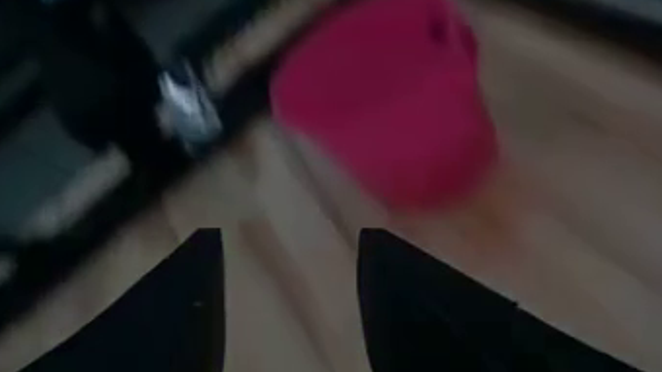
The depth at the spot at pixel (106, 337) is sixty-four millimetres.
A straight line from the spot at pixel (82, 232) to the spot at pixel (106, 337) would be six hundred eighty-nine millimetres long.
Relative to the camera, the spot at pixel (374, 306) sits at a depth of ninety-eight millimetres.
